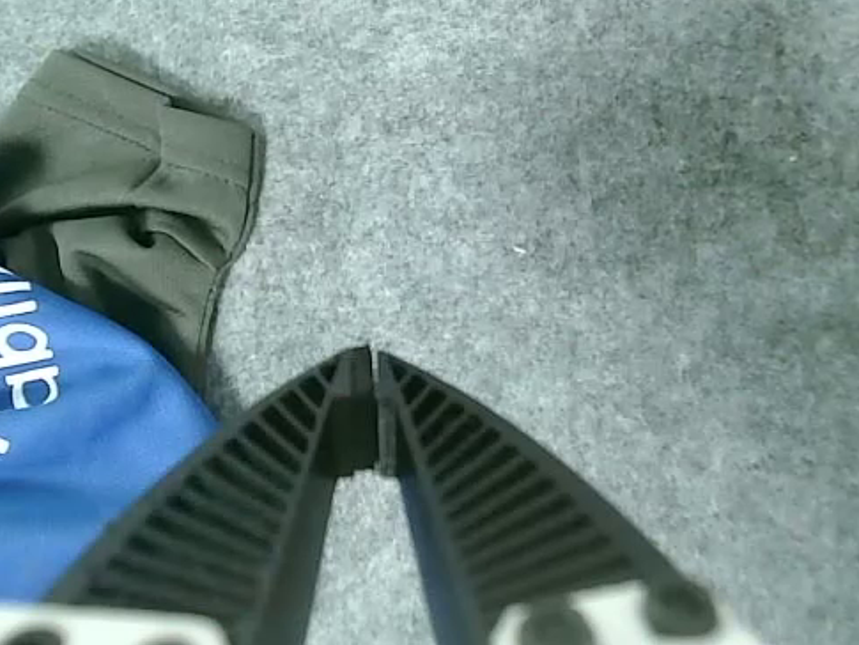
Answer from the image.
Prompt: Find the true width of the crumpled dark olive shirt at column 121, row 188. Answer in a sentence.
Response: From the image, the width of the crumpled dark olive shirt at column 121, row 188 is estimated at 8.3 centimetres.

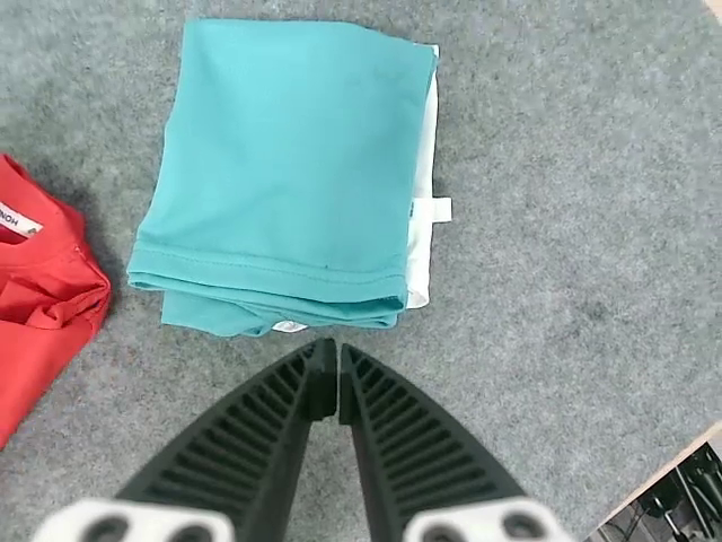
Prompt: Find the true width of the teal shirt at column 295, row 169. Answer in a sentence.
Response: From the image, the width of the teal shirt at column 295, row 169 is estimated at 15.9 centimetres.

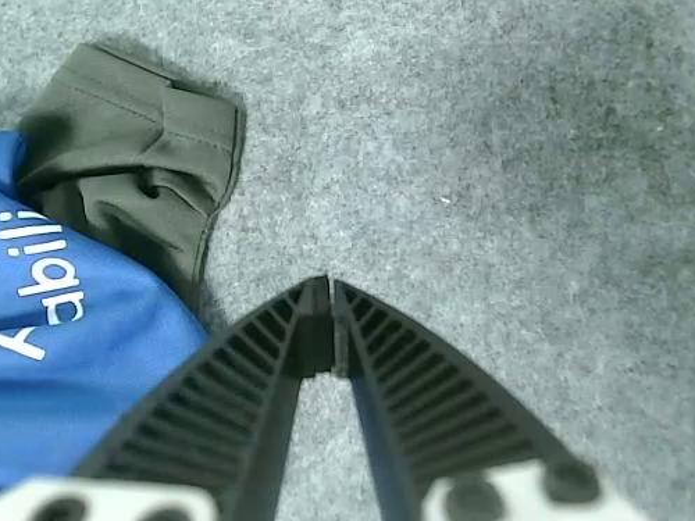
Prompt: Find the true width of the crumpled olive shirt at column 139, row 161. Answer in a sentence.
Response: From the image, the width of the crumpled olive shirt at column 139, row 161 is estimated at 8.3 centimetres.

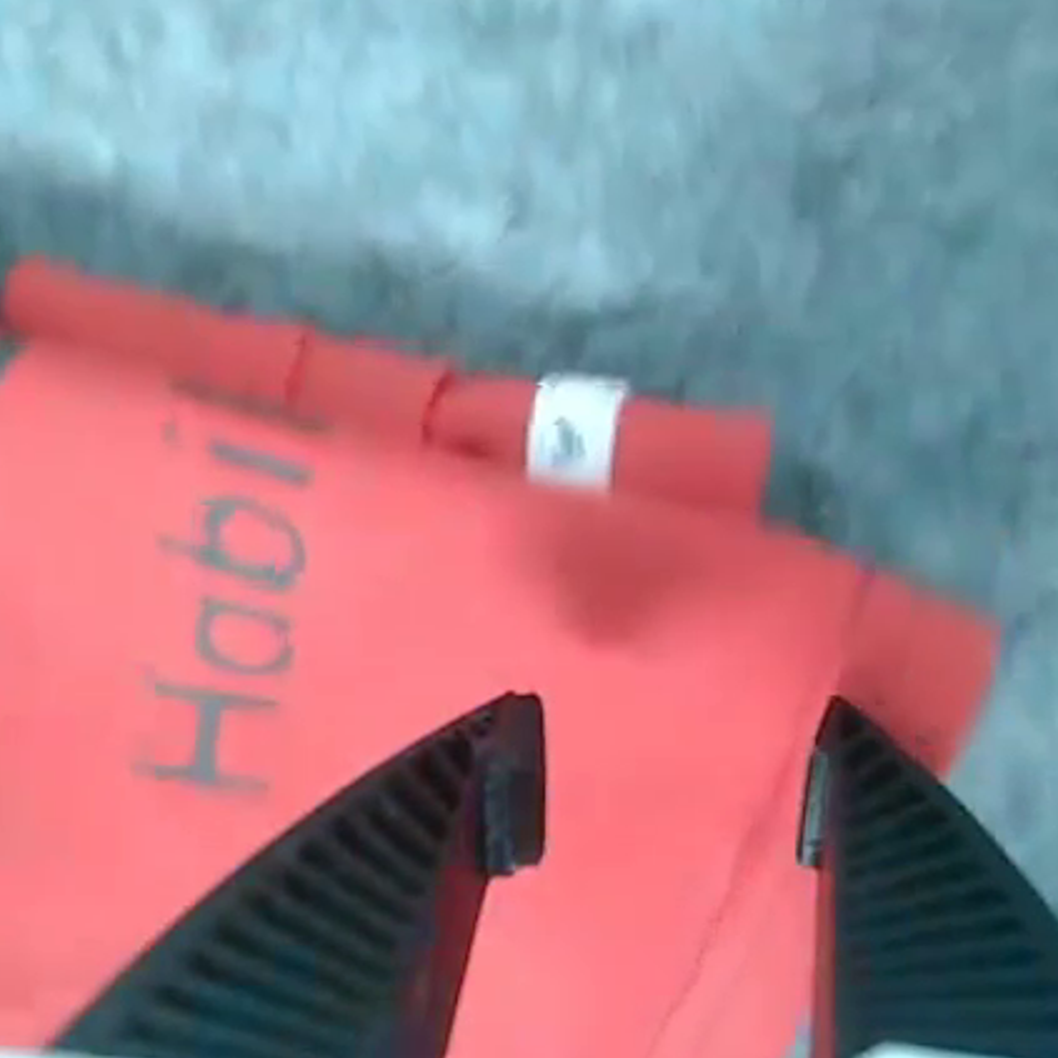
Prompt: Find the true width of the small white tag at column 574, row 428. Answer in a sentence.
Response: From the image, the width of the small white tag at column 574, row 428 is estimated at 1.0 centimetres.

